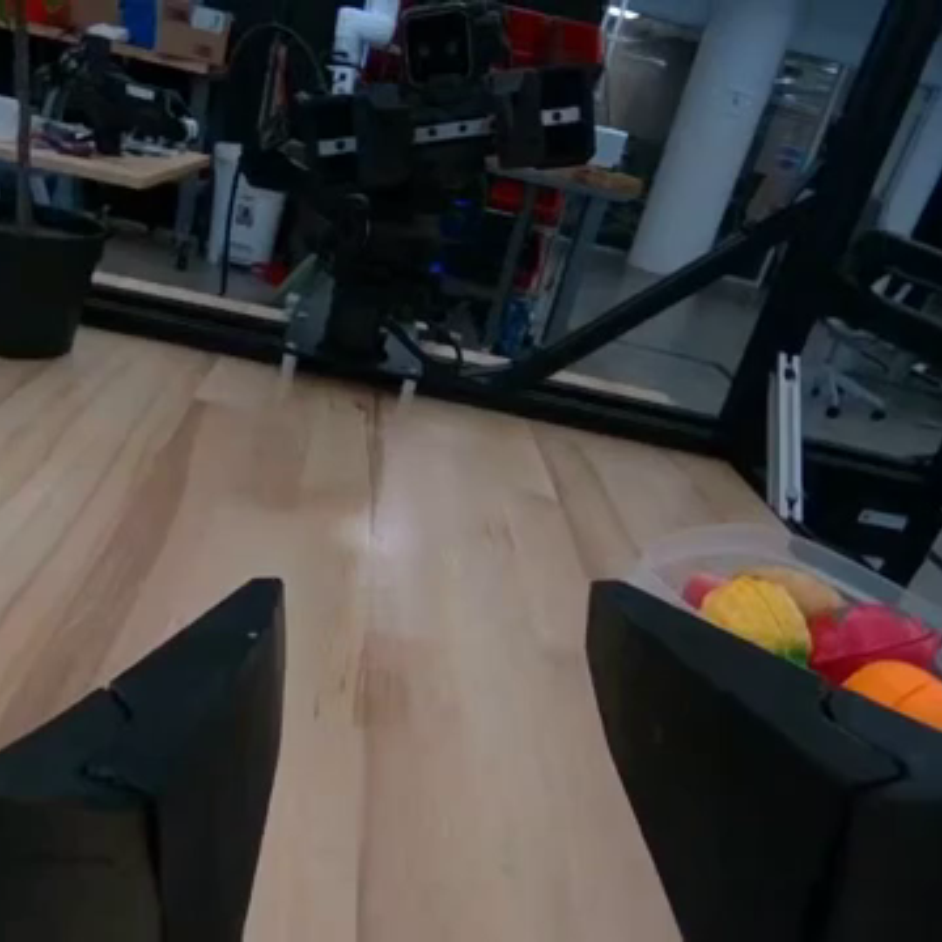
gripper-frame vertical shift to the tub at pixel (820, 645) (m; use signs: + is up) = -0.17
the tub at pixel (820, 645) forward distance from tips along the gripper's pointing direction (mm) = 281
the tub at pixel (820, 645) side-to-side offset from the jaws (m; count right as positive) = 0.22
